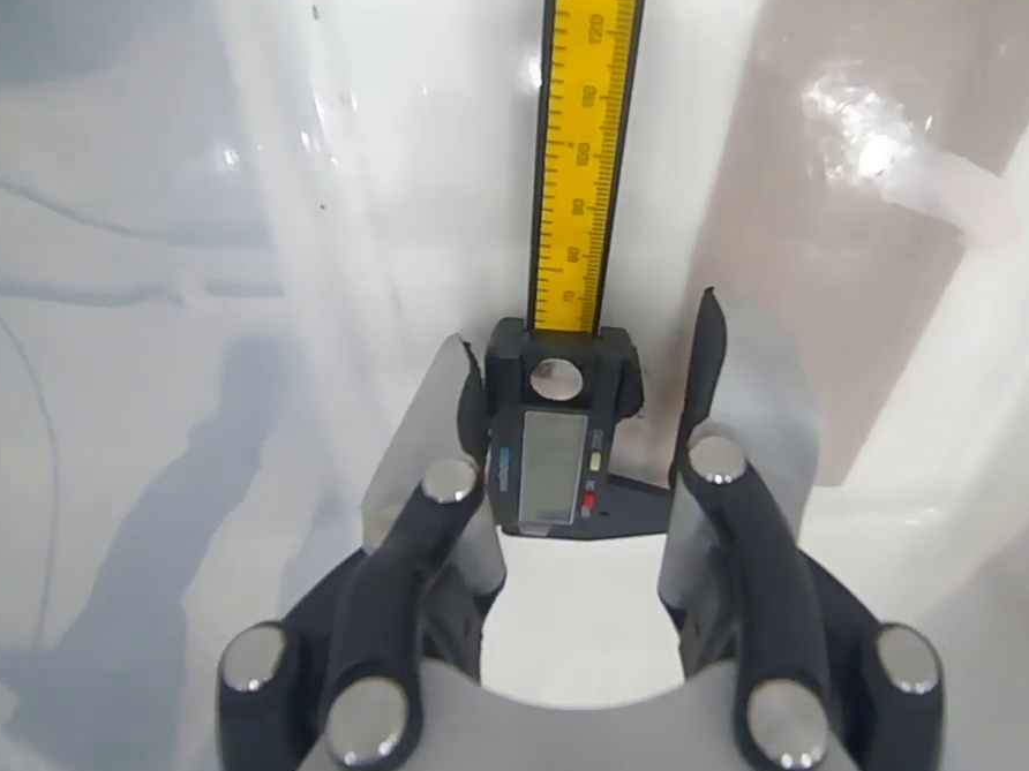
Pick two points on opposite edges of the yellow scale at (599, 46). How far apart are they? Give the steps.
Physical size: about 1.4 cm
Edges: (543, 41), (633, 50)
Size in pixels = sqrt((633 - 543)^2 + (50 - 41)^2) = 90 px
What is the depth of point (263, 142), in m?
0.101
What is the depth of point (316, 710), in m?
0.064
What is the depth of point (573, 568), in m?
0.186
